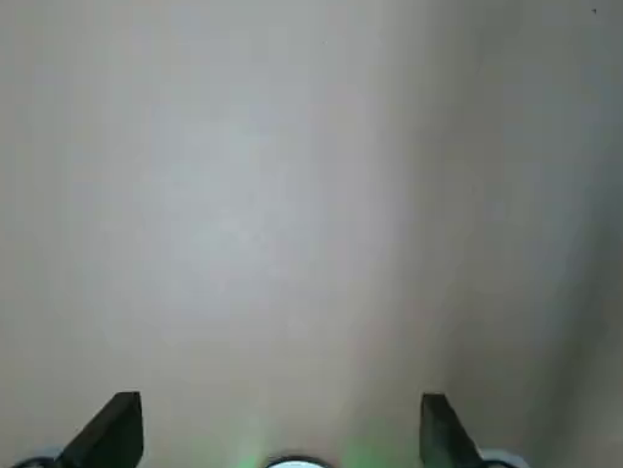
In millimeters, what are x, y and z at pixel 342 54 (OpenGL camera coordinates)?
(36, 206, -550)

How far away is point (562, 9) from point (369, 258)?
14.03 inches

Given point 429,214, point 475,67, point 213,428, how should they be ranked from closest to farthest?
point 475,67 < point 429,214 < point 213,428

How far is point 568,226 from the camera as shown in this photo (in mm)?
592

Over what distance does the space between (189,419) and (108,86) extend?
0.475m

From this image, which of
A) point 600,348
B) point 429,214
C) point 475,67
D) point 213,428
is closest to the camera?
point 475,67

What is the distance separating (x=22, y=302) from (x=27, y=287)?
0.025 meters

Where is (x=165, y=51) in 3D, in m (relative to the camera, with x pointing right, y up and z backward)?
(-0.170, 0.213, -0.557)

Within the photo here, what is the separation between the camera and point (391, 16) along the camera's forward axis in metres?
0.537

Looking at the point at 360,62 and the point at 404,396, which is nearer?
the point at 360,62

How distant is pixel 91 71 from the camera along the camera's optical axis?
1.859 ft

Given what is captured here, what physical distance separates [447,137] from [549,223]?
0.558 ft

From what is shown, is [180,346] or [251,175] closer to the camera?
[251,175]

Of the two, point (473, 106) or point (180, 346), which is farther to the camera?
point (180, 346)

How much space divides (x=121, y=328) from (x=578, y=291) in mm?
619

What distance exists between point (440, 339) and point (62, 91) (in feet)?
1.889

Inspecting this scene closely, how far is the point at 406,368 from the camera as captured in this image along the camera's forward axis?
2.151ft

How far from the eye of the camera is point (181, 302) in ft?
2.110

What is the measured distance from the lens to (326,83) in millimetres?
559

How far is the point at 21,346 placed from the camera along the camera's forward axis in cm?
67.4

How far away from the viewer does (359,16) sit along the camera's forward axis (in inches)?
21.17

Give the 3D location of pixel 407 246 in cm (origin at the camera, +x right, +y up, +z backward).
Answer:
(12.3, -1.6, -60.8)

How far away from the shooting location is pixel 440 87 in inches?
21.84
